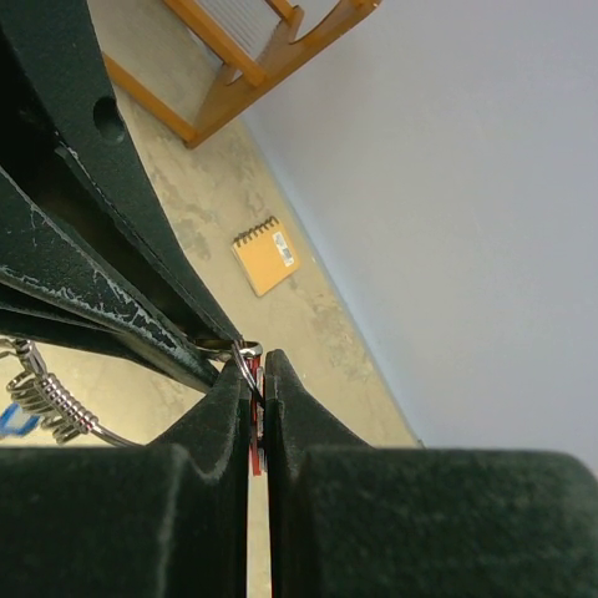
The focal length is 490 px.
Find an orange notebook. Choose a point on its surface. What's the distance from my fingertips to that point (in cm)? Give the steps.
Where the fingertips would meet: pixel (258, 357), depth ≈ 15.0 cm
Orange notebook: pixel (267, 256), depth ≈ 69.0 cm
Forward = object depth − fingertip depth = 69.0 − 15.0 = 54.0 cm
Right of the fingertips ≈ 0.8 cm
Down from the fingertips ≈ -8.5 cm
Total distance = √(forward² + right² + down²) = √(54.0² + 0.8² + (-8.5)²) = 54.7 cm
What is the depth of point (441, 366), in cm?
78.3
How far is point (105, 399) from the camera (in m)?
0.506
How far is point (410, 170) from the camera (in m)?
0.654
